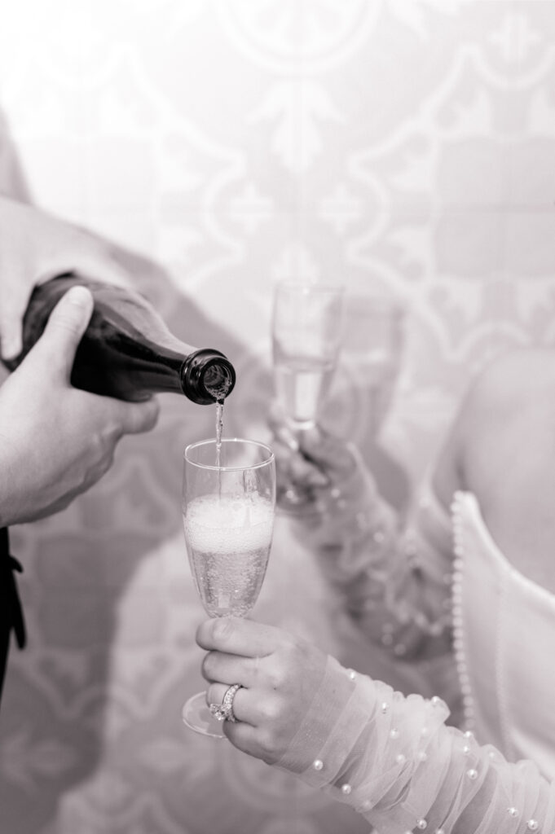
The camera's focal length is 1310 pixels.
depth from camera for the champagne flute seen at [227, 535]
Report lengths in mm. Tell me briefly. About 848mm from the camera.
In this photo, does the spot at pixel [29, 493] lie less than 500mm from the point the shot was taken from? No
Tell me which of the spot at pixel [103, 324] and the spot at pixel [281, 656] is more distant from the lens. Answer in a sentence. That's the spot at pixel [103, 324].
Does the gap between the lens and the spot at pixel [336, 546] exceed 3000mm? No
What's the straight distance from the champagne flute seen at [227, 535] over to the spot at pixel [336, 546], in mm? Tell me briefly. Just about 335mm.
Any idea how far the spot at pixel [29, 493] is from the spot at pixel [281, 656], in mm? Tell me briefly. Just about 224mm.
